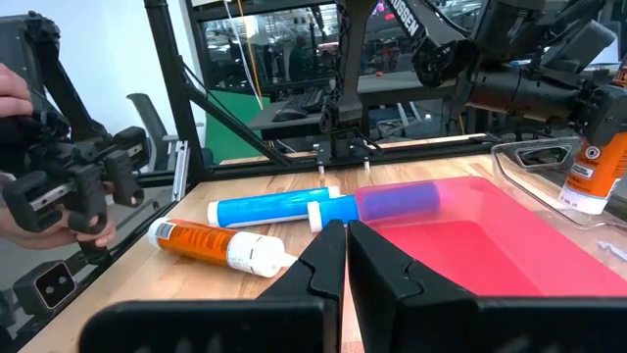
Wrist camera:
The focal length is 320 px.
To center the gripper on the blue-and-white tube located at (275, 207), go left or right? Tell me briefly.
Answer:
It's left for the blue-and-white tube located at (275, 207).
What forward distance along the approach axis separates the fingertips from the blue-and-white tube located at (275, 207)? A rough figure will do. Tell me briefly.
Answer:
I'd say 0.36m.
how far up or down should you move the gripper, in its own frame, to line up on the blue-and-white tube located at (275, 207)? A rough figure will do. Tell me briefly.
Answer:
The gripper should go 0.17m down.
